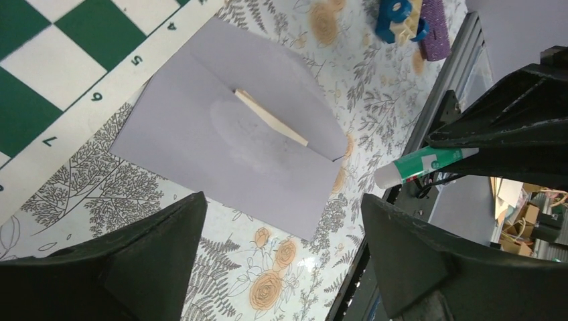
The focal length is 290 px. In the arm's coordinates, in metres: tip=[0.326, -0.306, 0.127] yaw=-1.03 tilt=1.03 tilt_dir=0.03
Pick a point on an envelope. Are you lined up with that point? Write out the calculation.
Envelope: pixel (194, 136)
Spot straight below the gripper: (195, 183)
Error right in the picture: about -0.002 m
Error up in the picture: about 0.037 m
Picture right, in the arm's axes = (cos(yaw), sin(yaw)) = (cos(-1.03), sin(-1.03)) = (0.515, -0.857)
Picture up, in the arm's axes = (-sin(yaw), cos(yaw)) = (0.857, 0.515)
Move = error right * picture right + error up * picture up = -0.002 * (0.515, -0.857) + 0.037 * (0.857, 0.515) = (0.031, 0.021) m
Goal = tip + move = (0.326, -0.306) + (0.031, 0.021) = (0.357, -0.285) m
Length of the move = sqrt(0.031^2 + 0.021^2) = 0.037 m
Lined up (within 0.02 m)? 0.037 >= 0.02, so no
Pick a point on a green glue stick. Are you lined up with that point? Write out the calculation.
Green glue stick: pixel (424, 160)
Spot straight below the gripper: (195, 183)
Error right in the picture: about 0.126 m
Error up in the picture: about 0.019 m
Picture right, in the arm's axes = (cos(yaw), sin(yaw)) = (cos(-1.03), sin(-1.03)) = (0.515, -0.857)
Picture up, in the arm's axes = (-sin(yaw), cos(yaw)) = (0.857, 0.515)
Move = error right * picture right + error up * picture up = 0.126 * (0.515, -0.857) + 0.019 * (0.857, 0.515) = (0.081, -0.098) m
Goal = tip + move = (0.326, -0.306) + (0.081, -0.098) = (0.407, -0.404) m
Length of the move = sqrt(0.081^2 + (-0.098)^2) = 0.127 m
Lined up (within 0.02 m)? 0.127 >= 0.02, so no
